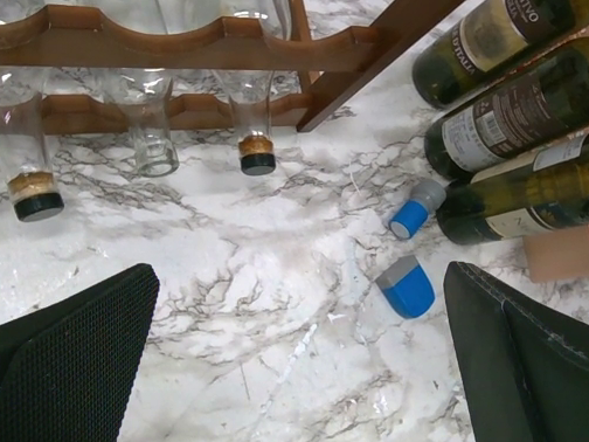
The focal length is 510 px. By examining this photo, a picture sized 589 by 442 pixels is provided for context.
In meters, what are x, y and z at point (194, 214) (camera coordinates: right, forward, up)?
(-0.084, 0.433, 0.006)

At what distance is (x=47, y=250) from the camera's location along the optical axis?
38.2cm

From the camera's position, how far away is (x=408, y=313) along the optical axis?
47.9cm

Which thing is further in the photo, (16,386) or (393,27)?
(393,27)

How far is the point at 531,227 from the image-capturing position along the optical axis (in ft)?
1.465

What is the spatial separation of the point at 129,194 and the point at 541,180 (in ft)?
1.130

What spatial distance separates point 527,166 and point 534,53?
0.108m

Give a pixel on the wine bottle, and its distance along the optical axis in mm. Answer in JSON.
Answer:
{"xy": [548, 187], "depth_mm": 414}

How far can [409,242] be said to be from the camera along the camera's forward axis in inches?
20.44

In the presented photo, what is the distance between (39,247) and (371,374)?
0.299 meters

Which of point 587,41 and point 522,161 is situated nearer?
point 587,41

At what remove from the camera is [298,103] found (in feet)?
1.494

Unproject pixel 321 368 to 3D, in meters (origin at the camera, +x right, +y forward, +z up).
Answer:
(0.025, 0.449, -0.130)

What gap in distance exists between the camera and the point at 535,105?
0.419m

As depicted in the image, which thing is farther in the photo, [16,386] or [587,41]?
[587,41]

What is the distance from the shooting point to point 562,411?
0.262 ft

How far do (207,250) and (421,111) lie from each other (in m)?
0.295

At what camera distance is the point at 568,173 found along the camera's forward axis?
0.397 metres
